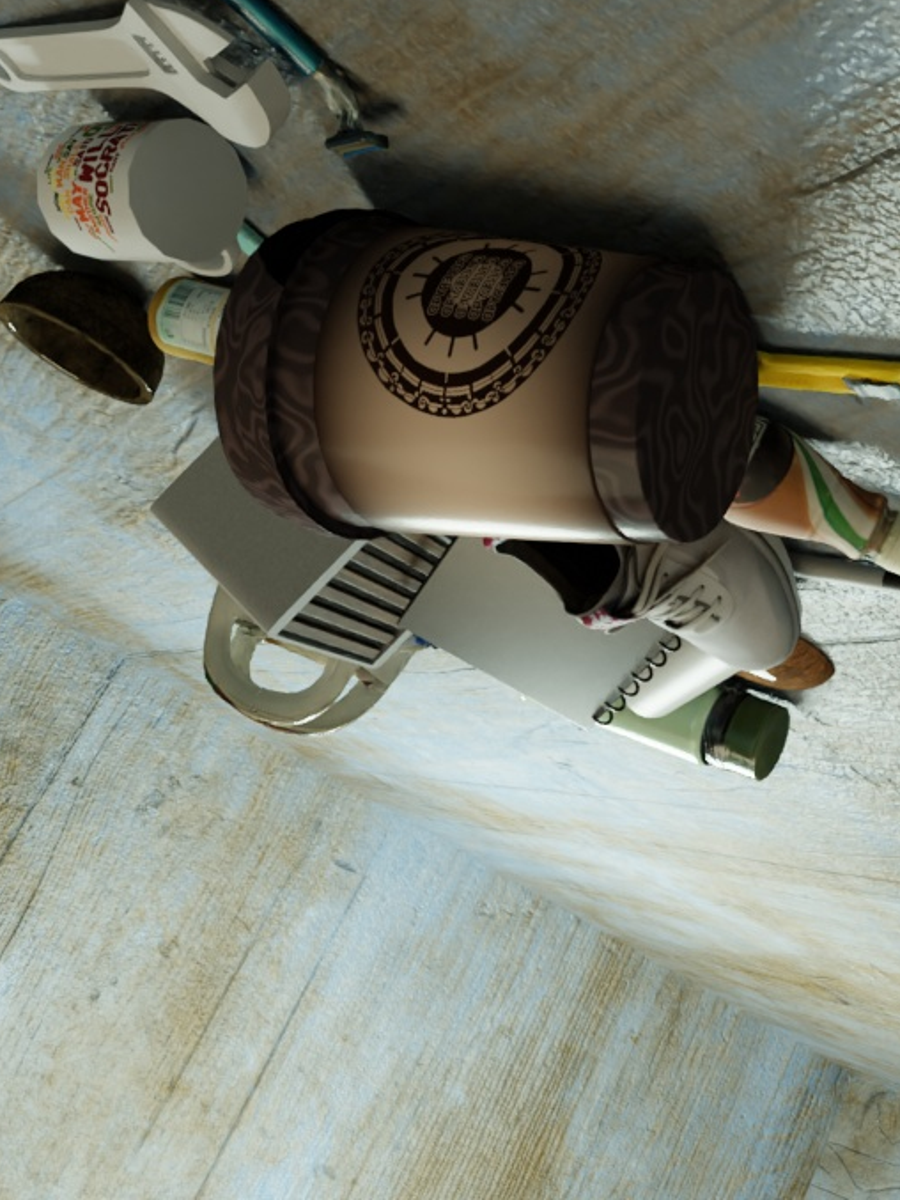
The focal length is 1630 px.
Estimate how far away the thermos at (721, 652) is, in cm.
116.3
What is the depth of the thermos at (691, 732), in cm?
136.4
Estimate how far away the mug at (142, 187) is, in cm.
90.0
